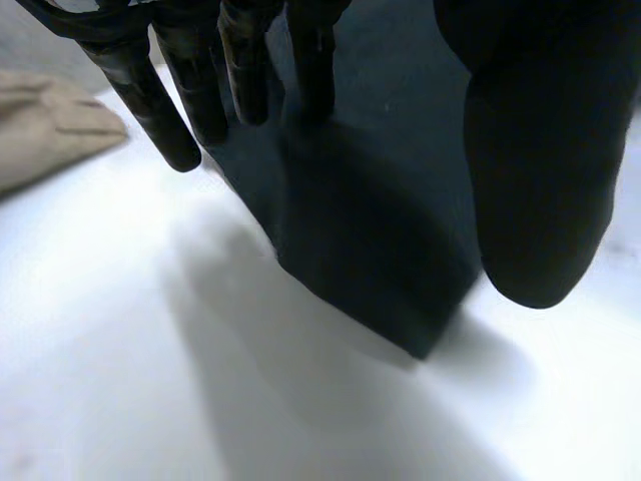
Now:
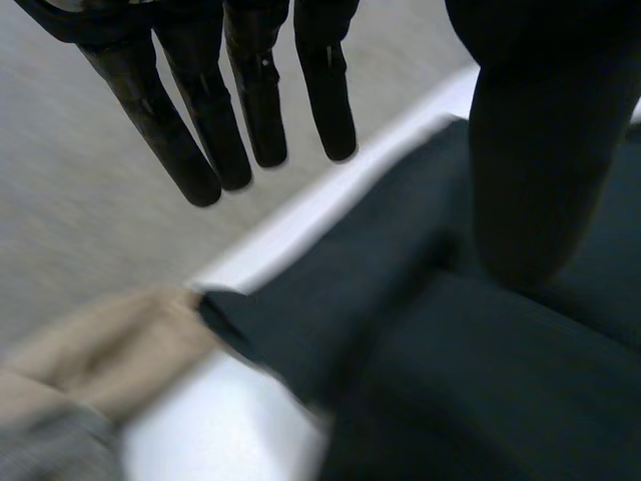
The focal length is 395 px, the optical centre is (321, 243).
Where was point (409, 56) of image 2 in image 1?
out of view
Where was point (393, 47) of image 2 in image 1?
out of view
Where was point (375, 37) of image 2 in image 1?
out of view
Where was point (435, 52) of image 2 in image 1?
out of view
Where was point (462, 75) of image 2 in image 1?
out of view
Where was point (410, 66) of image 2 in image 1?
out of view
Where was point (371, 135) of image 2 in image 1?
out of view
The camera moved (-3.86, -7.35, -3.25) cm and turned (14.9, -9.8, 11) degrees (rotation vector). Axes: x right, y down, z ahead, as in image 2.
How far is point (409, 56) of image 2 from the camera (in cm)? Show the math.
Match in image 1: out of view, so can't triangulate
Depth by eye ≈ 85.5 cm
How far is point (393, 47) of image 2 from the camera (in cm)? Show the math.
Match in image 1: out of view, so can't triangulate
Depth by eye ≈ 83.0 cm
